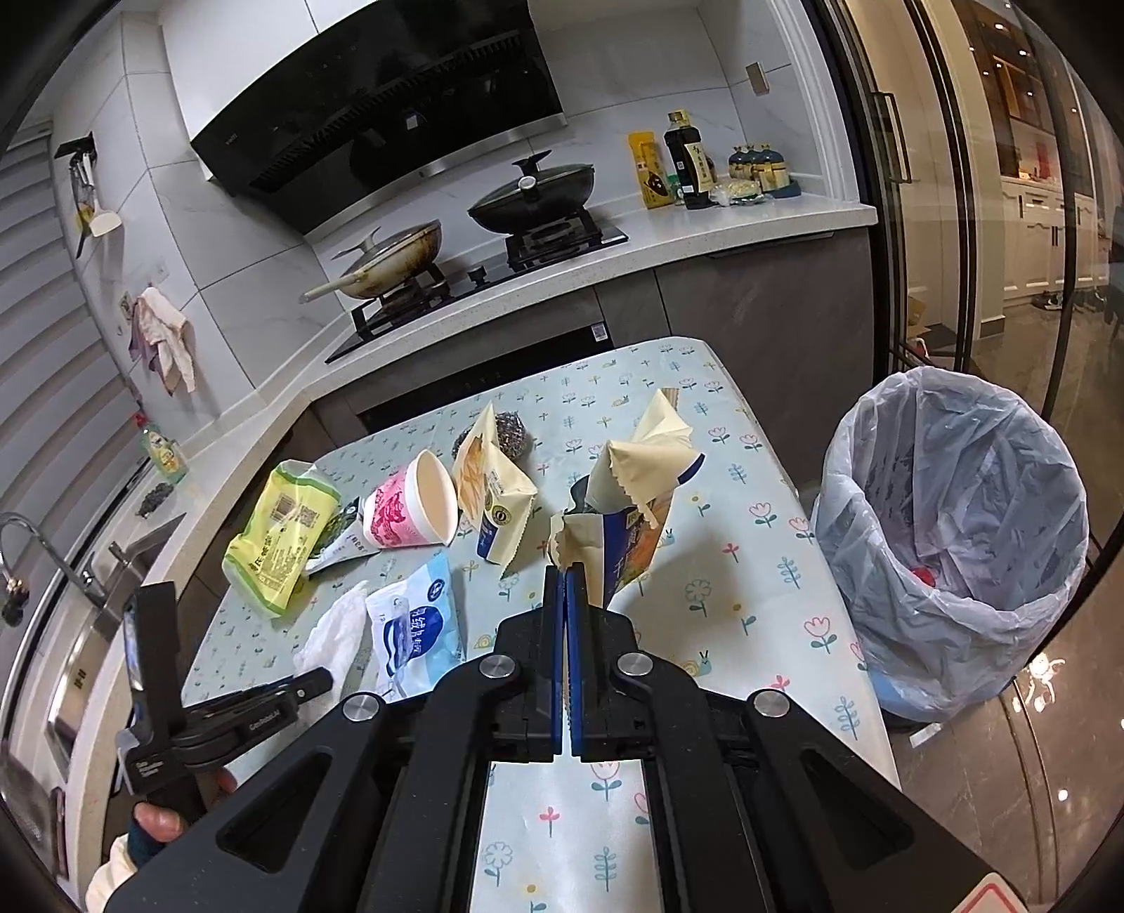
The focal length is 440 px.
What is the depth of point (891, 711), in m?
0.228
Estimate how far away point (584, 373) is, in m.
0.528
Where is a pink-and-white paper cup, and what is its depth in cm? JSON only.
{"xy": [412, 508], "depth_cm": 35.3}
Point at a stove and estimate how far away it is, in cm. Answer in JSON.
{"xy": [556, 242], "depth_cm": 92.6}
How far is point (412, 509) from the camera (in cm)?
35.3
